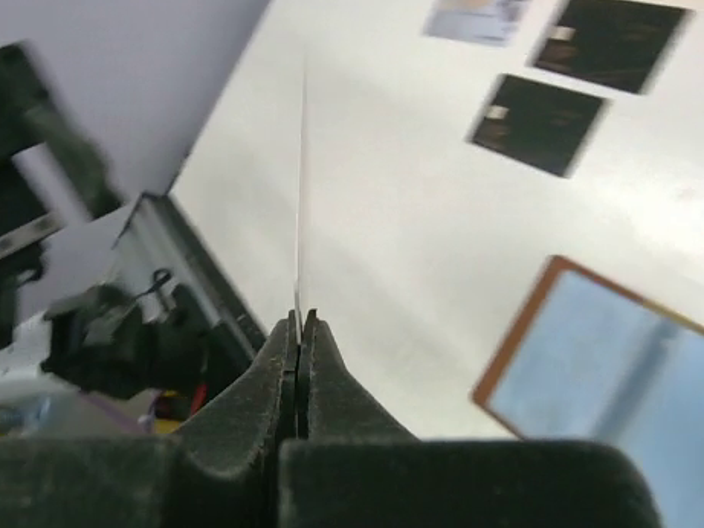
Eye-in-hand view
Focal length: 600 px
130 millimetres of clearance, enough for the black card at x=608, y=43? Yes
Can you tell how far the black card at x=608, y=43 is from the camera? Approx. 365 millimetres
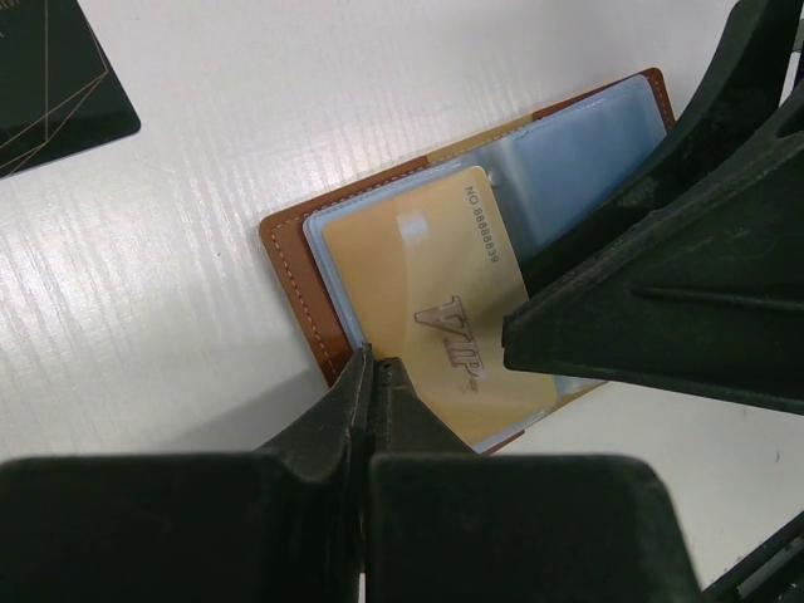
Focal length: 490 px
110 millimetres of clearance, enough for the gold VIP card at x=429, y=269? Yes
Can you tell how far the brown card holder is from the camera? Approx. 145 millimetres
